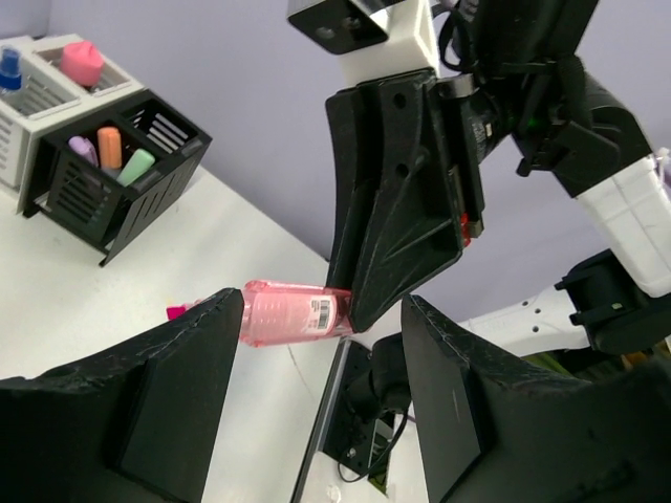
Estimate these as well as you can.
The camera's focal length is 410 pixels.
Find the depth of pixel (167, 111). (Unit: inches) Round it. 22
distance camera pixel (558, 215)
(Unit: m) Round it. 0.69
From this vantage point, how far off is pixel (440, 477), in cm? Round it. 9
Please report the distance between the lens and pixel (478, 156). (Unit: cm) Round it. 25
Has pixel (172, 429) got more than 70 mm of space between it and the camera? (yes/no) Yes.
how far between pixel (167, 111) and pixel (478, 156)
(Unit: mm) 468
